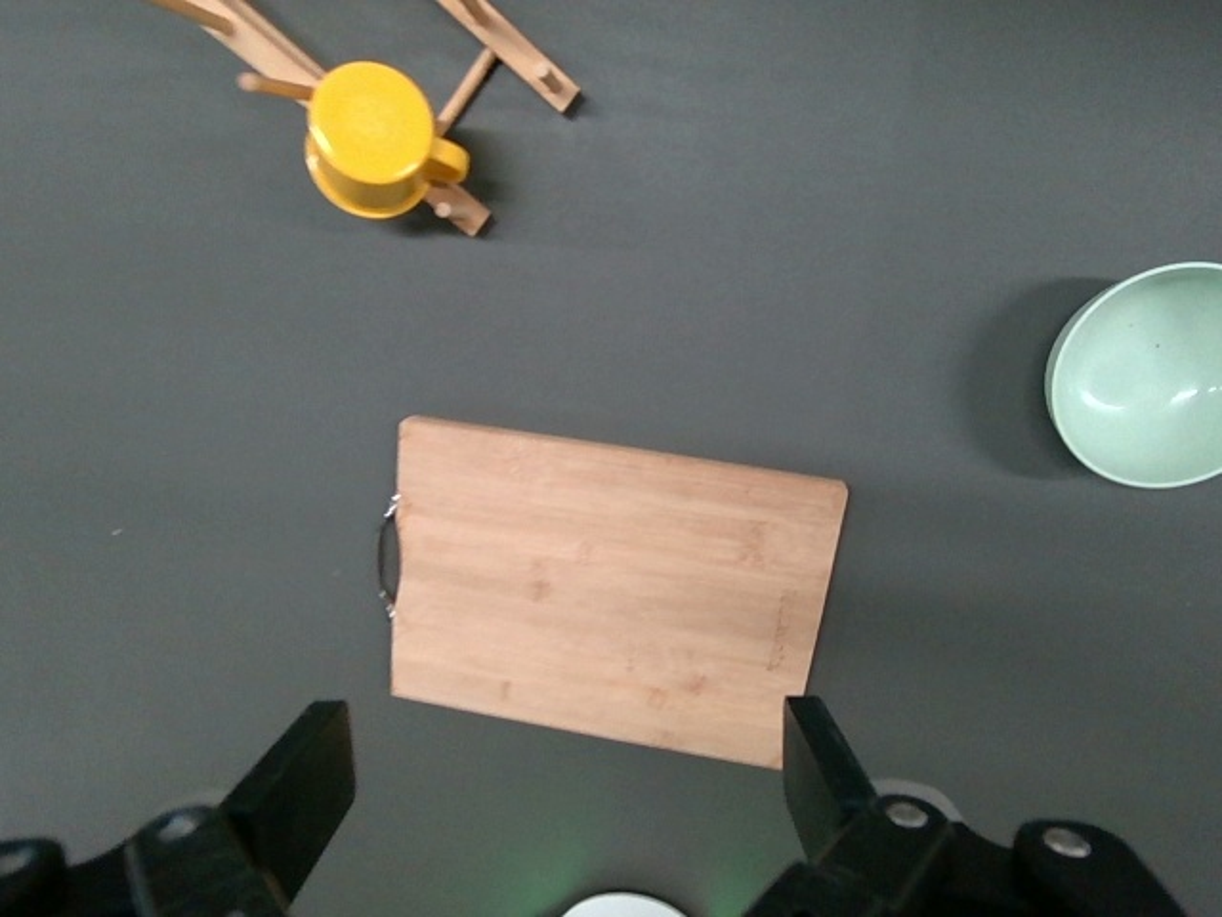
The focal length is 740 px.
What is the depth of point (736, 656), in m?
0.564
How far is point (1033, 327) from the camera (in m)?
0.488
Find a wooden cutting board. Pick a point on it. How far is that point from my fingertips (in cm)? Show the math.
Where the fingertips would meet: at (570, 746), depth: about 16.4 cm
Wooden cutting board: at (600, 591), depth: about 56.5 cm
Forward = object depth - fingertip depth = 56.5 - 16.4 = 40.1 cm
Right of the fingertips: about -0.2 cm
Down from the fingertips: about 3.3 cm
Total distance = sqrt(forward^2 + right^2 + down^2) = sqrt(40.1^2 + (-0.2)^2 + 3.3^2) = 40.2 cm
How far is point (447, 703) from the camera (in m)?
0.613
